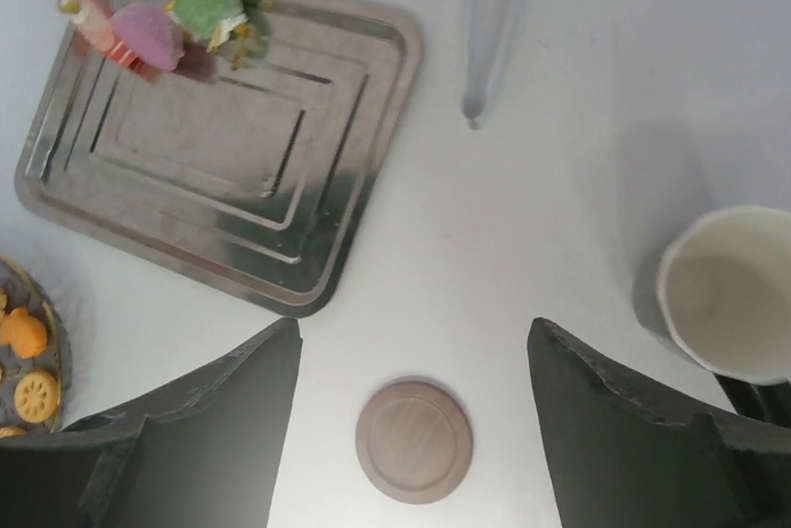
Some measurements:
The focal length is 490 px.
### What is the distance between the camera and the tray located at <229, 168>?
16.6 inches

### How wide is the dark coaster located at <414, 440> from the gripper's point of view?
3.5 inches

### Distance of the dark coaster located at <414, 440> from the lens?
14.3 inches

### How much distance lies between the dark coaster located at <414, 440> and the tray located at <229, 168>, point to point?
10.8 inches

